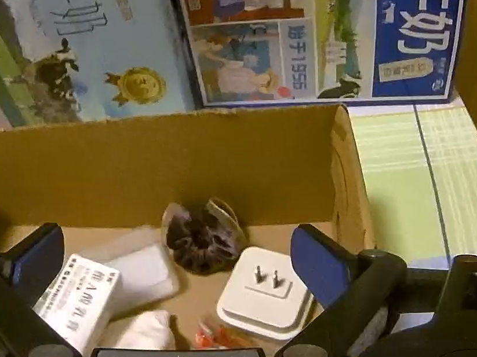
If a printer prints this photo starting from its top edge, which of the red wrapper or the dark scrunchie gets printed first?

The dark scrunchie.

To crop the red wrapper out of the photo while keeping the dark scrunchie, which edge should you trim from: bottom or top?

Bottom.

